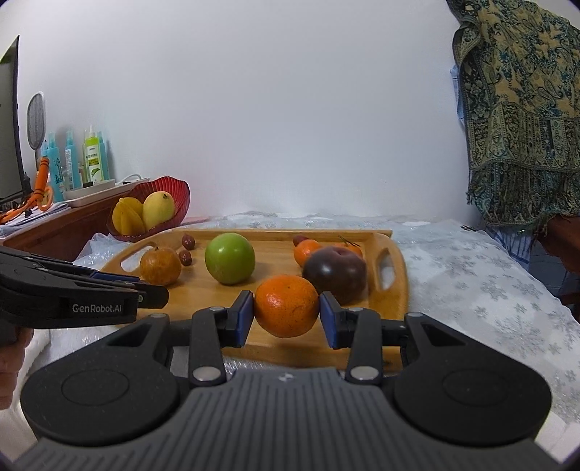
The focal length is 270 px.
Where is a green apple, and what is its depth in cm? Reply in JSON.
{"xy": [230, 257], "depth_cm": 28.6}
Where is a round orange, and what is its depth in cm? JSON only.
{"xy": [286, 300], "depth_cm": 13.5}
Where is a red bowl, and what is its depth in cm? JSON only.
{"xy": [178, 188], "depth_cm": 61.8}
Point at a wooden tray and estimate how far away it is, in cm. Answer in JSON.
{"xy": [196, 290], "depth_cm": 29.5}
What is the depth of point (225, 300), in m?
0.274
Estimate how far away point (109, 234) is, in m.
0.516
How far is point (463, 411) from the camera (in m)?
0.038
